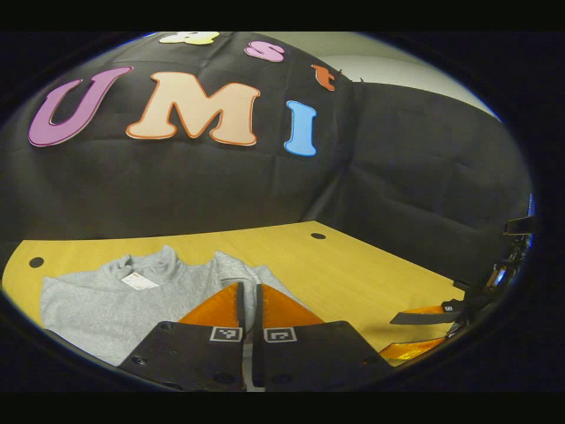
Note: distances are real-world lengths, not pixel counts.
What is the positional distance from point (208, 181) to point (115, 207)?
0.255m

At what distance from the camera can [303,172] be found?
665 mm

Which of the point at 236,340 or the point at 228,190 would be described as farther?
the point at 228,190

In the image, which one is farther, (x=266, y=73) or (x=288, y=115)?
(x=288, y=115)

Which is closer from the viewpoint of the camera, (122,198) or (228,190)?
(122,198)

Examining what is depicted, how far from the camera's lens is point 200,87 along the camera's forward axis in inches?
12.80

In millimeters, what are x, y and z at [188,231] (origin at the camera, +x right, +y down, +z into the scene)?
(-259, 62, 470)

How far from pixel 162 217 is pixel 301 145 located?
50.3 centimetres

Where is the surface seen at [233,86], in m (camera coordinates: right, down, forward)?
(-0.111, -0.372, 0.376)

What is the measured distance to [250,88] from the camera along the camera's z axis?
0.409 metres

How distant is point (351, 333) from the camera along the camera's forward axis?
2.54 inches

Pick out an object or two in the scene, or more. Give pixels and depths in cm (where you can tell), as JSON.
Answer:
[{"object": "wooden bench", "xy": [348, 277], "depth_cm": 42.3}, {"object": "sleeve", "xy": [231, 268]}, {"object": "small white tag", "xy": [139, 281], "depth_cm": 22.8}]

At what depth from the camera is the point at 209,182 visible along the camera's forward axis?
456mm

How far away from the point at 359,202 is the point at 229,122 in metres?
0.696

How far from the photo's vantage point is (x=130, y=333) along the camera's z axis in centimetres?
12.6

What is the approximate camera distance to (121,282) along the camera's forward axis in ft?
0.673

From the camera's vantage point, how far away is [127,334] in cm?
12.1

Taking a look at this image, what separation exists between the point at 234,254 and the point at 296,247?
18.9 cm
